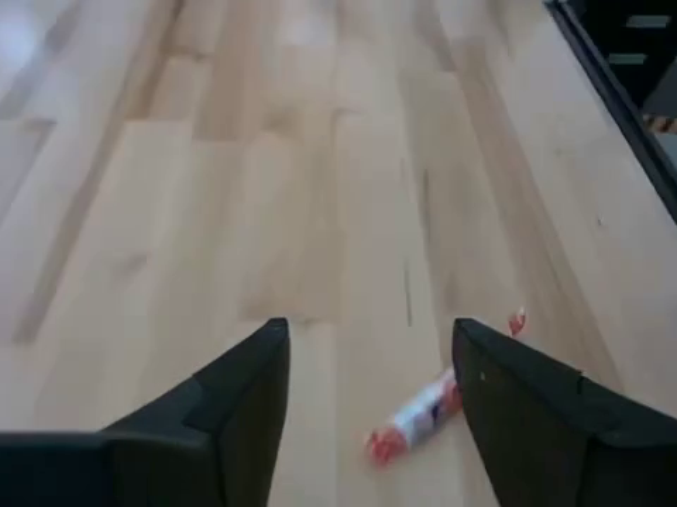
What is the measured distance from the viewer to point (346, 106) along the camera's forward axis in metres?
0.303

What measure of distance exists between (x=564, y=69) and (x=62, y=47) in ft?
1.222

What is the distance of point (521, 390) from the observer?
0.244 feet

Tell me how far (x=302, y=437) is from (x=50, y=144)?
0.758 feet

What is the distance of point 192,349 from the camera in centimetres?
19.6

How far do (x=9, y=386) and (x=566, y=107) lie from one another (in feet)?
1.156

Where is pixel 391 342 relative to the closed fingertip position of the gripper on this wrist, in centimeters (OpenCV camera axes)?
(1.5, 2.0, 9.3)

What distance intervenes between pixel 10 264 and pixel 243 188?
0.121m

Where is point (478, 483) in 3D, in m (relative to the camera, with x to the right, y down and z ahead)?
(0.052, 0.086, 0.169)

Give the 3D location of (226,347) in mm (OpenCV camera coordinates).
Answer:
(-49, 41, 198)

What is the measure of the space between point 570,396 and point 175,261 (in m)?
0.194

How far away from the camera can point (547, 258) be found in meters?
0.233

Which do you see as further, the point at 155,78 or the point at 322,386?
the point at 155,78

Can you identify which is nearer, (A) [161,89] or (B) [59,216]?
(B) [59,216]

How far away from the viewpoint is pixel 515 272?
0.227 m

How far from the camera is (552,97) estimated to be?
31.8cm

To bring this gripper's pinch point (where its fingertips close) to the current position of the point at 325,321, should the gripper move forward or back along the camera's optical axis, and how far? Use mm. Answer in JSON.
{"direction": "forward", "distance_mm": 97}

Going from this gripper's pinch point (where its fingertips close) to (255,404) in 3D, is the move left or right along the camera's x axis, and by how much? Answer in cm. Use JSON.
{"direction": "left", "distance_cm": 2.2}

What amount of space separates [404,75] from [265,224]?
16.5cm

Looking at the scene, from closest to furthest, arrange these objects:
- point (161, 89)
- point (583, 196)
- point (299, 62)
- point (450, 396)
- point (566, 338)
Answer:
1. point (450, 396)
2. point (566, 338)
3. point (583, 196)
4. point (161, 89)
5. point (299, 62)

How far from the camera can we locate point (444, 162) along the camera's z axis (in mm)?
274

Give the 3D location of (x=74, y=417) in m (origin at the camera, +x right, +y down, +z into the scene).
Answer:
(-0.105, 0.065, 0.177)

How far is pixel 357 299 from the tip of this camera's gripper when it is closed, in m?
0.105

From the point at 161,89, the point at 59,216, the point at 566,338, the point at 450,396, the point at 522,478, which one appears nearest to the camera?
the point at 522,478

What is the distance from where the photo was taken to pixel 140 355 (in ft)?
0.637

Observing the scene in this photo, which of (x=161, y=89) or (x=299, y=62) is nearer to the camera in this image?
(x=161, y=89)

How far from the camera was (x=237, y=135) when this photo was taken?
0.282 m
